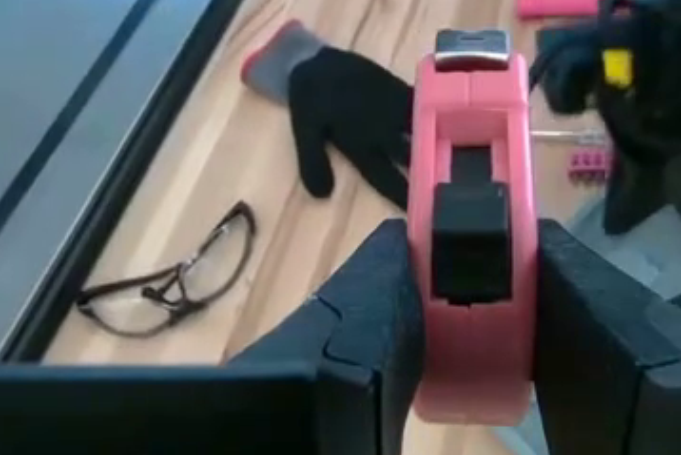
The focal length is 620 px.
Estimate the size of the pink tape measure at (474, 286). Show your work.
Real size ≈ 6.8 cm
Edges: (465, 32), (480, 424)
Apparent size = √((480 − 465)² + (424 − 32)²) = 392 px
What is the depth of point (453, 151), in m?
0.11
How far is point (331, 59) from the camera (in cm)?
55.6
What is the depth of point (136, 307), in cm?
46.8
